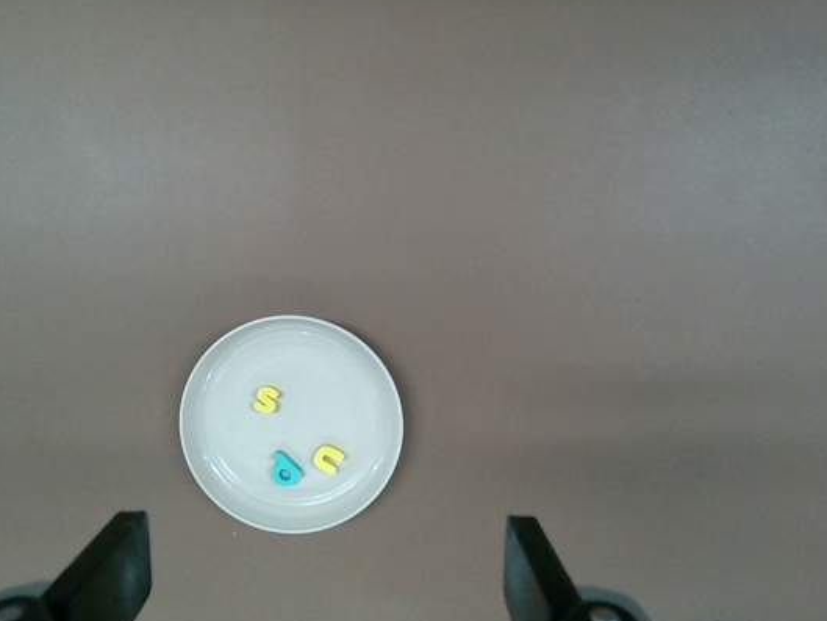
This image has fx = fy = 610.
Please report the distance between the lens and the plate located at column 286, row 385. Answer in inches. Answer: 21.5 in
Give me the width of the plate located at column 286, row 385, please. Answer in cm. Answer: 19.7 cm
